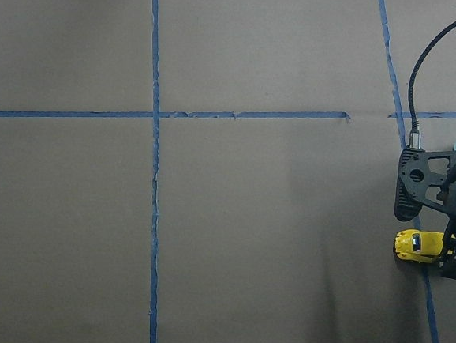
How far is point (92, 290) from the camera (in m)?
0.797
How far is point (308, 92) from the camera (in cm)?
91.6
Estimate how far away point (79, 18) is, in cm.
96.5
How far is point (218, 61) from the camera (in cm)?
93.4
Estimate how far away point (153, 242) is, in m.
0.823
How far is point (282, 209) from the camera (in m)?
0.846
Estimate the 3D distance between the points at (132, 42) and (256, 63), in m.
0.213
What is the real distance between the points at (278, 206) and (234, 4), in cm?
37.9
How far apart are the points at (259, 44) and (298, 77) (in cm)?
8.8
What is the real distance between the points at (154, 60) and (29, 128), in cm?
23.7
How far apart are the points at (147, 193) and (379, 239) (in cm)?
35.5
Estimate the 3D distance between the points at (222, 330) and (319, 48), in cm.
50.0
